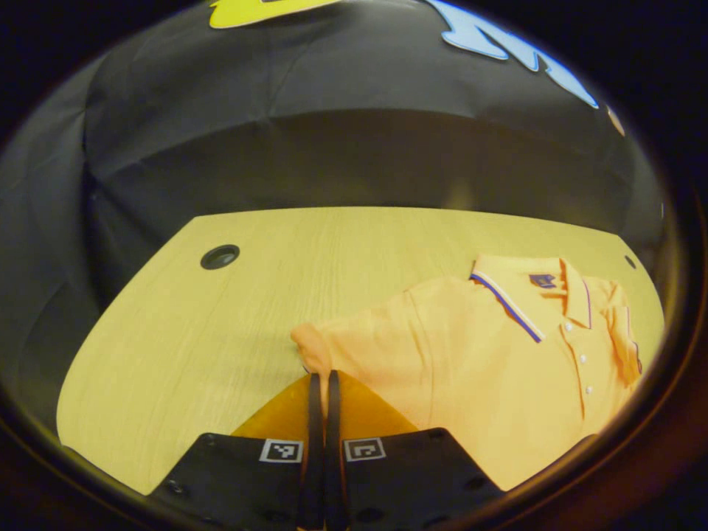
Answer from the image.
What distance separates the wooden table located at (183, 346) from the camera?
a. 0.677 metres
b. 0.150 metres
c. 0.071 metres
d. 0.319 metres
b
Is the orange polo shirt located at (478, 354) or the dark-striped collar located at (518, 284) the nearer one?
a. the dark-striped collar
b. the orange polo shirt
b
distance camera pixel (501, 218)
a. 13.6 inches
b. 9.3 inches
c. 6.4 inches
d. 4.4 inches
a
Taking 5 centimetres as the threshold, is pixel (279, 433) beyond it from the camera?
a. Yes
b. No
a
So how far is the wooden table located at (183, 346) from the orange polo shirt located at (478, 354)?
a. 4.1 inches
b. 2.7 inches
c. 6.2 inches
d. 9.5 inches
d
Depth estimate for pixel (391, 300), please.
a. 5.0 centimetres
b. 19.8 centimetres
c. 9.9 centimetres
b
